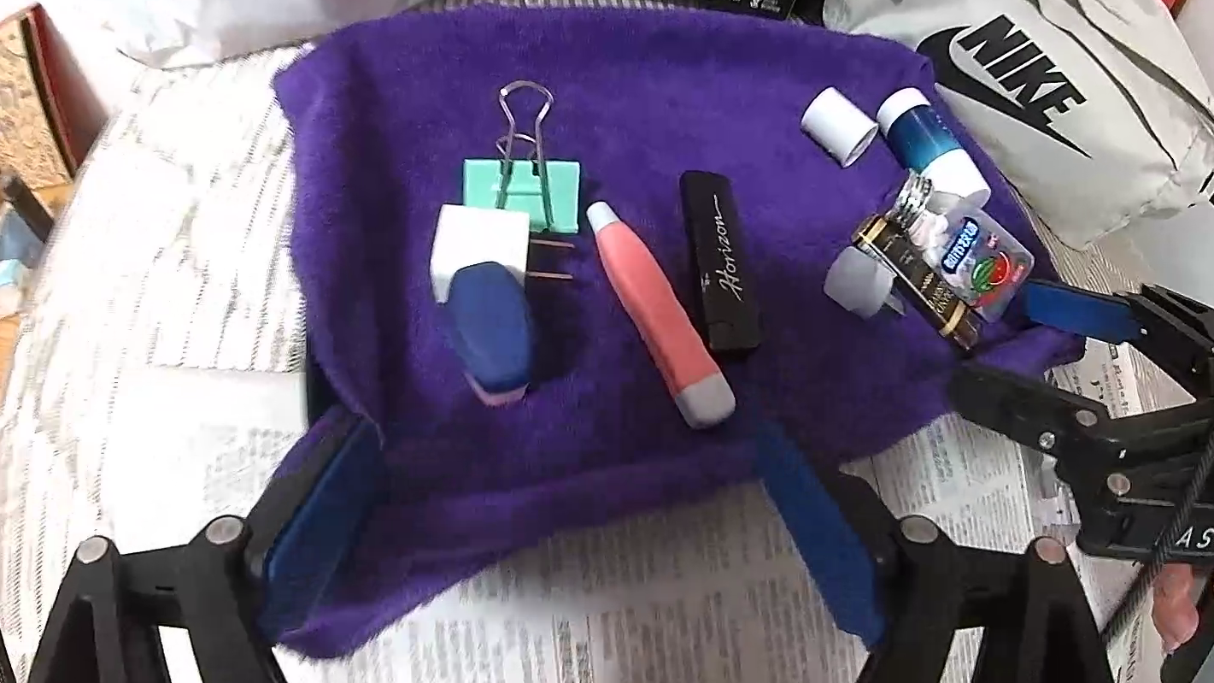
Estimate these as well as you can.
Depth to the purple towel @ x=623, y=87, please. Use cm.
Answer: From the lens, the purple towel @ x=623, y=87 is about 23.9 cm away.
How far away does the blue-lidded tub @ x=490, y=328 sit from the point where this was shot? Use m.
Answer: Seen from the camera, the blue-lidded tub @ x=490, y=328 lies at a depth of 0.133 m.
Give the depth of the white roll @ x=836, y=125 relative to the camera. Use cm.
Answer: From the lens, the white roll @ x=836, y=125 is about 22.3 cm away.
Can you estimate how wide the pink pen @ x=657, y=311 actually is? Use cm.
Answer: To grasp the pink pen @ x=657, y=311, the gripper must open about 1.7 cm.
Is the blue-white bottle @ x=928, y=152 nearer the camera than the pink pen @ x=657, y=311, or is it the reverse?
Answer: Comparing the blue-white bottle @ x=928, y=152 and the pink pen @ x=657, y=311, the smaller distance from the camera belongs to the pink pen.
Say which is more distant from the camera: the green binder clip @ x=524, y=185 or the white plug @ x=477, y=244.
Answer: For the green binder clip @ x=524, y=185 versus the white plug @ x=477, y=244, the deeper object is the green binder clip.
